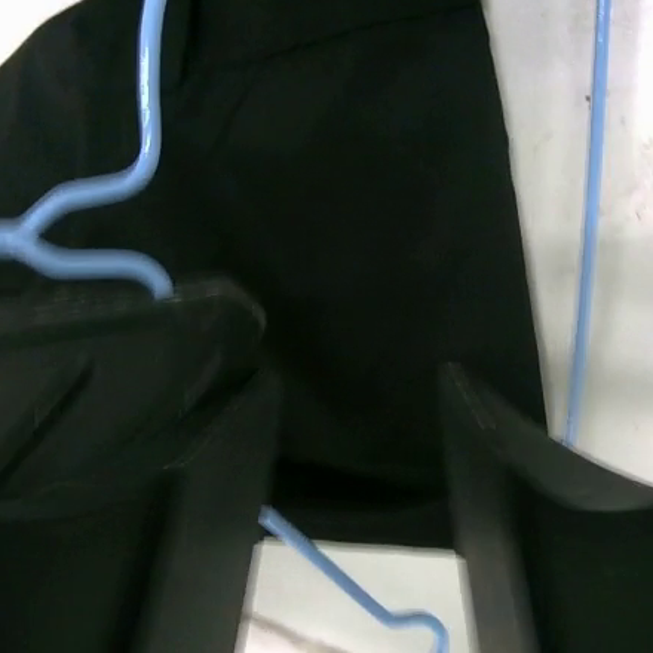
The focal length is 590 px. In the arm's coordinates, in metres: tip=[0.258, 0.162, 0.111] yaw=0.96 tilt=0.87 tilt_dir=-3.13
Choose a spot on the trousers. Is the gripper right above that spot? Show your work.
Trousers: at (348, 162)
Where the gripper would land: (478, 320)
Offset right in the image: about -0.046 m
Offset up in the image: about 0.055 m
Image right, in the arm's axes = (cos(yaw), sin(yaw)) = (cos(0.96), sin(0.96)) = (0.574, 0.819)
Image up, in the arm's axes = (-sin(yaw), cos(yaw)) = (-0.819, 0.574)
Move = offset right * image right + offset up * image up = -0.046 * (0.574, 0.819) + 0.055 * (-0.819, 0.574) = (-0.071, -0.006) m
New position = tip + move = (0.258, 0.162) + (-0.071, -0.006) = (0.187, 0.156) m
Distance to move = sqrt((-0.071)^2 + (-0.006)^2) = 0.071 m
Lined up (within 0.02 m)? 0.071 >= 0.02, so no
